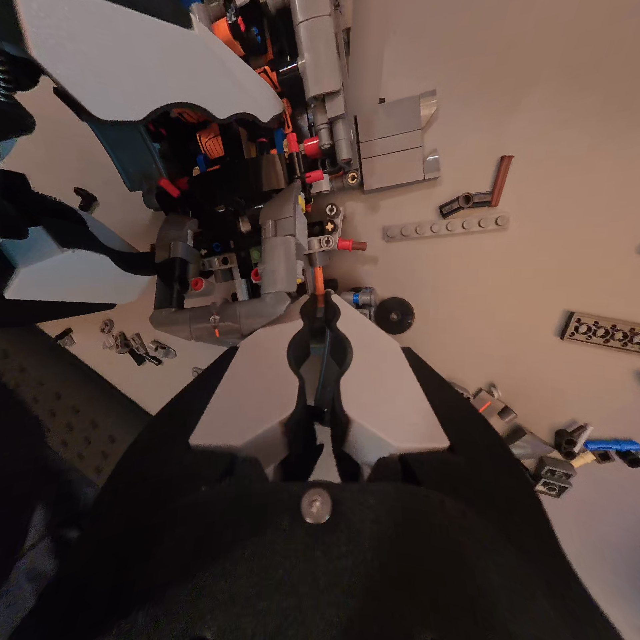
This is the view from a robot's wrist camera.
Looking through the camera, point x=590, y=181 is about 5.2 inches away.
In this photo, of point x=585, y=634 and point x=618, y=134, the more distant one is point x=618, y=134.
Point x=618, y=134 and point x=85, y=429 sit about 16.4 inches from each other.
